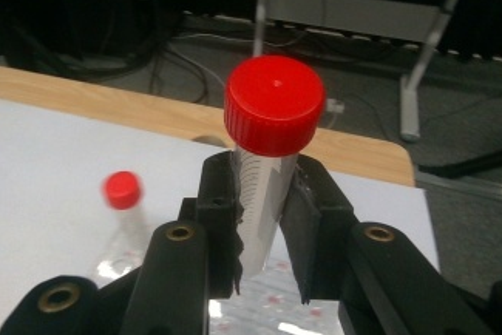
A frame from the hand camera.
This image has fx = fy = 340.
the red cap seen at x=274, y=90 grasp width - 1.9 cm
